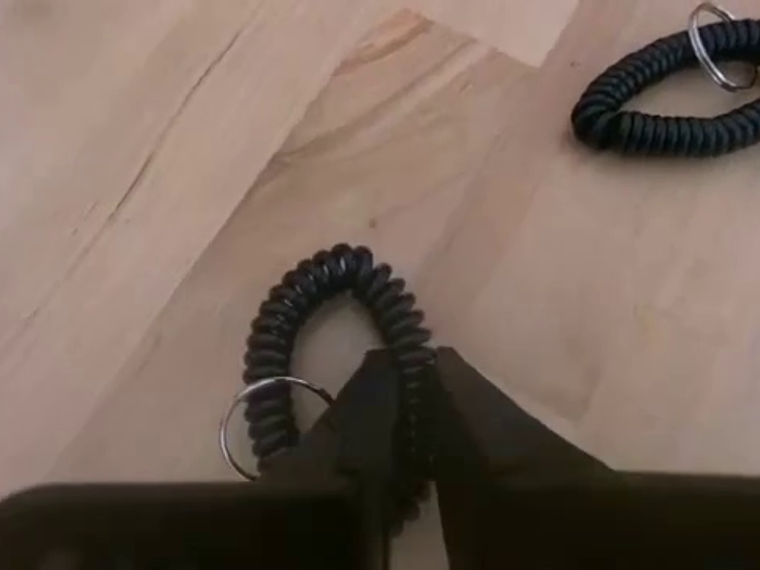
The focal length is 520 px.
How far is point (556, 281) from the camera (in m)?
0.087
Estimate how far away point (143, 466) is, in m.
0.082
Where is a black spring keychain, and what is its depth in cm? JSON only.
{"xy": [759, 41], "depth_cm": 9.6}
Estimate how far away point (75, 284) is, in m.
0.090
